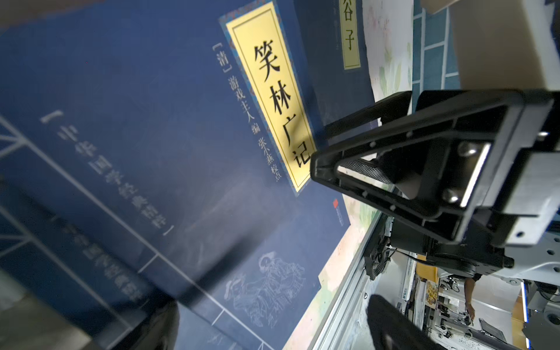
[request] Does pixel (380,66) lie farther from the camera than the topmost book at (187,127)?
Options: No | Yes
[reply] Yes
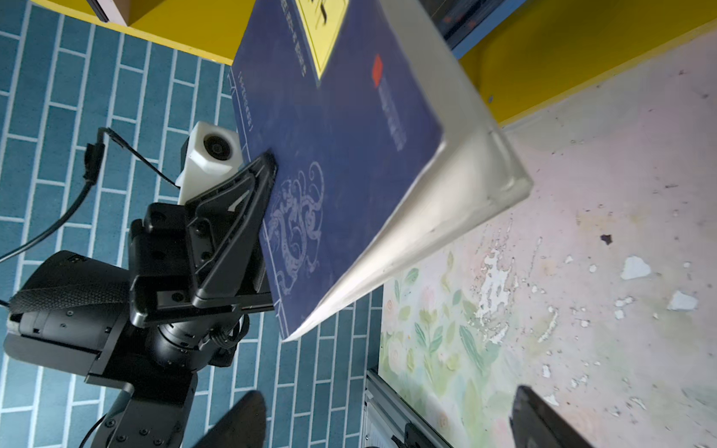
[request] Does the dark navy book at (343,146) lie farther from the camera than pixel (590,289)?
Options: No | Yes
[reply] No
